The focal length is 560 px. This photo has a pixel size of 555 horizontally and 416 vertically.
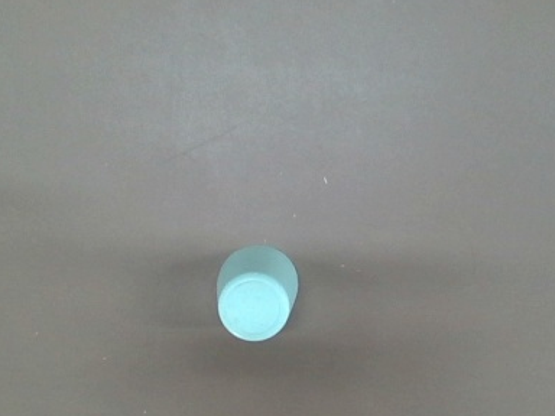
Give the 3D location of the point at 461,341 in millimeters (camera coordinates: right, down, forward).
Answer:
(175, 127, 524)

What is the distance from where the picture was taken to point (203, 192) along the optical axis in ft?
1.679

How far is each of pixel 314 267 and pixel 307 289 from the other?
22mm

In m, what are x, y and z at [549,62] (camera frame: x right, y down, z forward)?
(0.236, -0.125, 0.502)

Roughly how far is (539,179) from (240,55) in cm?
28.9

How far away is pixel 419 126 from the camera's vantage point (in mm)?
507

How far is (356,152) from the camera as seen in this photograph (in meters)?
0.509

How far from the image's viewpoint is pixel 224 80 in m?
0.503

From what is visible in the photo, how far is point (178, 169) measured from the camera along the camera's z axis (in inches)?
20.08

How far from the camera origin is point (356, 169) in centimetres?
51.0

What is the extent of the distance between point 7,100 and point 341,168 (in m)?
0.305

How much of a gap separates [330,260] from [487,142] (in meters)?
0.175

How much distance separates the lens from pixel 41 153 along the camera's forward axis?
50.9cm

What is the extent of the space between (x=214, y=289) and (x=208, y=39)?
0.223 meters

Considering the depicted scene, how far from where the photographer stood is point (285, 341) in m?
0.524

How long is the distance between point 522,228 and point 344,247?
0.535 ft

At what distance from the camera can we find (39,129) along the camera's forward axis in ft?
1.663

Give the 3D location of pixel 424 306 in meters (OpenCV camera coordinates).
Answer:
(0.138, 0.093, 0.521)
